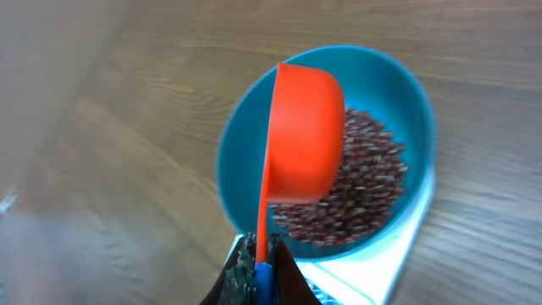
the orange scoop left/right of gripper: Right.
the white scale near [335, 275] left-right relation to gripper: Right.
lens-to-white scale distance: 0.234 metres.
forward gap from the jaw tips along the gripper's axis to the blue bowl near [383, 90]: 0.152 metres.
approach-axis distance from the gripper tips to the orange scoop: 0.012 metres.
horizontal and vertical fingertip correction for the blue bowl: 0.092 metres right and 0.023 metres up.
